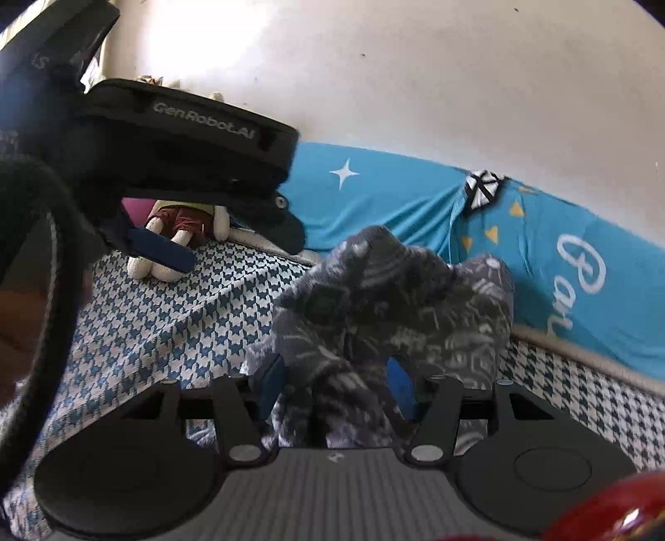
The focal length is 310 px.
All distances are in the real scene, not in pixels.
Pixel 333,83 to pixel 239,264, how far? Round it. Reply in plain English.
I get 36 cm.
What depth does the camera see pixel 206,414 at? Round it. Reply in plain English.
The camera is 8 cm from pixel 206,414.
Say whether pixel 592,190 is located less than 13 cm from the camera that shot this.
No
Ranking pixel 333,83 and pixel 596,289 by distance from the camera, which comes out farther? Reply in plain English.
I think pixel 333,83.
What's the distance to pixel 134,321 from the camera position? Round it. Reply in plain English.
It's 32 cm away.
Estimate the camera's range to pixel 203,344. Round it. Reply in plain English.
30 cm, roughly.
